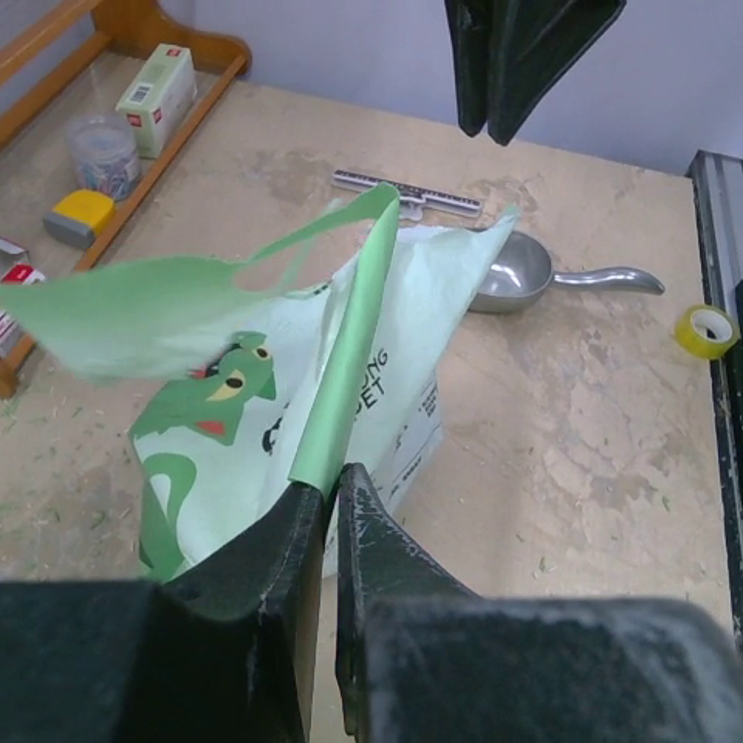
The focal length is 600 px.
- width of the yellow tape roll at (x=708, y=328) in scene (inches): 1.8
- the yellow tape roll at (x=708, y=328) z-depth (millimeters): 529
